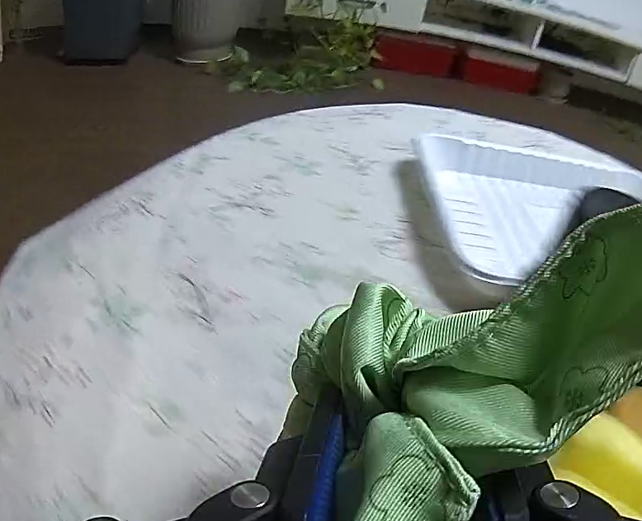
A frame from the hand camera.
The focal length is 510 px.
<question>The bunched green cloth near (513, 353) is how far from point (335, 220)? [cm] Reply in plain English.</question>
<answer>distance from point (335, 220) to the bunched green cloth near (513, 353) is roughly 27.8 cm</answer>
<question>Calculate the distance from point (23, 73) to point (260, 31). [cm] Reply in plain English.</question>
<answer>The real-world distance between point (23, 73) and point (260, 31) is approximately 96.9 cm.</answer>
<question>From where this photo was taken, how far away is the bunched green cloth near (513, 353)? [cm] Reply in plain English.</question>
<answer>The bunched green cloth near (513, 353) sits 8.7 cm from the camera.</answer>
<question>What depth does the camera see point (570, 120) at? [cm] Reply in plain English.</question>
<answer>In this image, the depth of point (570, 120) is roughly 187.8 cm.</answer>
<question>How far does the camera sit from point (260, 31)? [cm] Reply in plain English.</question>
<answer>The camera sees point (260, 31) at a depth of 188.0 cm.</answer>
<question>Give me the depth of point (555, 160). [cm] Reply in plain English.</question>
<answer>The z-distance from the camera to point (555, 160) is 43.9 cm.</answer>
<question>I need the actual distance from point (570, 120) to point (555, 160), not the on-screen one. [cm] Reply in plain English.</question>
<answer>The Euclidean distance from point (570, 120) to point (555, 160) measures 171.9 cm.</answer>
